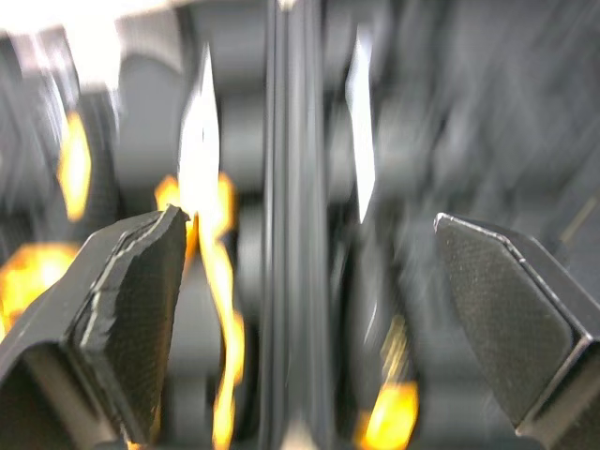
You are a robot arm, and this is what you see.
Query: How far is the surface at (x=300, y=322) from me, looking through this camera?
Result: Approx. 5.3 inches
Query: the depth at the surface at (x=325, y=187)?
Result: Approx. 5.8 inches
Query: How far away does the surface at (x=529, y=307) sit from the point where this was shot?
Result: Approx. 2.5 inches
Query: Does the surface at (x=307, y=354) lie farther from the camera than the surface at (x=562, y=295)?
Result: Yes
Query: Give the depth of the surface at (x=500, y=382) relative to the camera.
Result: Approx. 2.8 inches
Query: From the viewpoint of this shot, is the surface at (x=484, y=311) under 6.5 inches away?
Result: Yes
